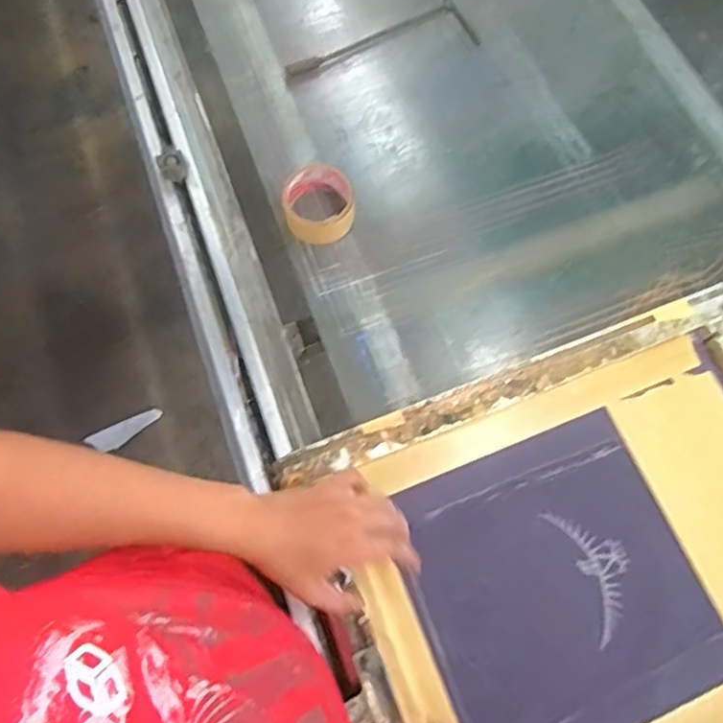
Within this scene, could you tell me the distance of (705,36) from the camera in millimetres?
848

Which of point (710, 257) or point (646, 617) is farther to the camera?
point (710, 257)

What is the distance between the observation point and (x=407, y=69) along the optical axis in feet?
2.735

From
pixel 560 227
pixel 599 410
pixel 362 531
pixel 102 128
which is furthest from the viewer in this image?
pixel 102 128

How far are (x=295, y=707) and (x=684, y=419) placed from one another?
0.525 m

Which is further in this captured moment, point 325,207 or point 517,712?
point 325,207

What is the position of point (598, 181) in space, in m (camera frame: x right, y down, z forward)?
(0.308, -0.237, 0.793)

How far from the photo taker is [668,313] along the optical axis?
712 millimetres

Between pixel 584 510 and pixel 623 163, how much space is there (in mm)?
443

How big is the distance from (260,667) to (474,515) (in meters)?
0.332

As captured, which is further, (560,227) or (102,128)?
(102,128)

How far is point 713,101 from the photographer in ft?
2.711

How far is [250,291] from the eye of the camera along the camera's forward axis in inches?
29.79

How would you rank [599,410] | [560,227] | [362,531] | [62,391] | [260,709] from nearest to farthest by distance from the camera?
1. [260,709]
2. [362,531]
3. [599,410]
4. [560,227]
5. [62,391]

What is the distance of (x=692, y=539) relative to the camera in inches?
27.56

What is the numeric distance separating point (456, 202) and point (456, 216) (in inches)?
0.78

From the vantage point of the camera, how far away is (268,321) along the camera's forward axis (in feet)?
2.452

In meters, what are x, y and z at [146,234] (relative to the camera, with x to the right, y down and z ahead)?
(-0.566, -0.339, 1.592)

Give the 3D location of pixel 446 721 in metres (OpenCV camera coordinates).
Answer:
(0.075, 0.315, 0.600)

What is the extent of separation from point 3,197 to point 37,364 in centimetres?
52.8

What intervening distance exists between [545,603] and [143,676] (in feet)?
1.505

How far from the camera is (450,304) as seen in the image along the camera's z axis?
0.756 metres

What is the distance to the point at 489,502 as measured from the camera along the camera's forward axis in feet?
2.212
